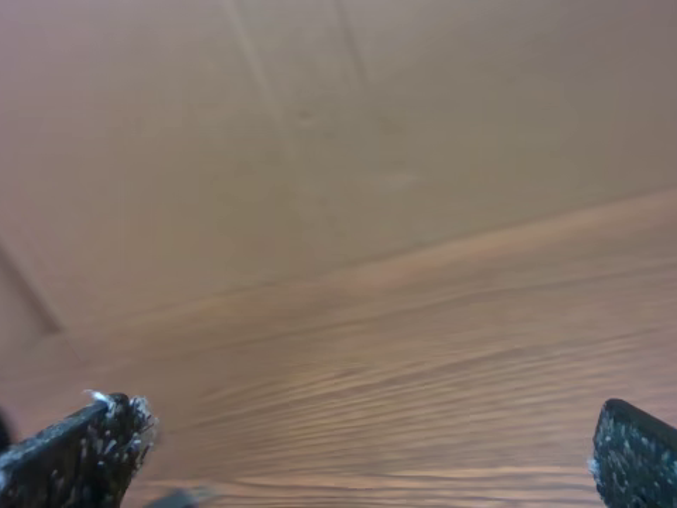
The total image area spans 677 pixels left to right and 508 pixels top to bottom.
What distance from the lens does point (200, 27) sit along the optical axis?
0.611 m

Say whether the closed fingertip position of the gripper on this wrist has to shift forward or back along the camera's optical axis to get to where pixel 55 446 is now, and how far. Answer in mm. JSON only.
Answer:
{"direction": "back", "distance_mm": 20}

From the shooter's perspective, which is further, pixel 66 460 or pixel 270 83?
pixel 270 83

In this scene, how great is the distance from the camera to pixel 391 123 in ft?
1.917

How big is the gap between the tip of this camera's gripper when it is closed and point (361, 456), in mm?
282

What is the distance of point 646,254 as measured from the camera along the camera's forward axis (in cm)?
41.9

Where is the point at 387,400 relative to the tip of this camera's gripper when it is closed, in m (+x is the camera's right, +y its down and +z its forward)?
(0.035, 0.092, 0.299)

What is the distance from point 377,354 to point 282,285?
0.306 metres

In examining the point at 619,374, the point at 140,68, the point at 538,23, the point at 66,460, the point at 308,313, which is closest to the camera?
the point at 66,460

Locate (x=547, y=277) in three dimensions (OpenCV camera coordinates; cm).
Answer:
(21.6, 2.4, 45.4)

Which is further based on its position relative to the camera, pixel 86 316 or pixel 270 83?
pixel 86 316

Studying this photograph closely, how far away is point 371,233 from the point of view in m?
0.668

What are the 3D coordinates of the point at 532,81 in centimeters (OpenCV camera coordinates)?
(22.4, -19.9, 50.8)

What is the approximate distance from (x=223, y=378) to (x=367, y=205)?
295mm

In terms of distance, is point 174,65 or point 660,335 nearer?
point 660,335

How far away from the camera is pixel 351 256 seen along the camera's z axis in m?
0.696

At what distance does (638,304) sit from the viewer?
0.364 metres

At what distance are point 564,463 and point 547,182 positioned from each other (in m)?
0.377

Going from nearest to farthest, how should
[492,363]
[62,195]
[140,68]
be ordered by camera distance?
[492,363] < [140,68] < [62,195]

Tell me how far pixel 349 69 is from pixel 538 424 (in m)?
0.455

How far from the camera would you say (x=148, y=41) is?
0.644 metres

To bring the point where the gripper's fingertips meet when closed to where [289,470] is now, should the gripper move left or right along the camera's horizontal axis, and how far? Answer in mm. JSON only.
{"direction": "left", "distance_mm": 45}

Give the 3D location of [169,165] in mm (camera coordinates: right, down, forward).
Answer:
(-257, -136, 727)

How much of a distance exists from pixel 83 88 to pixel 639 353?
789 millimetres

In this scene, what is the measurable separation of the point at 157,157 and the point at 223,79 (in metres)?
0.178

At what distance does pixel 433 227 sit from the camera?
63.1 centimetres

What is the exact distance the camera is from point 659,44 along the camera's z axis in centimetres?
45.2
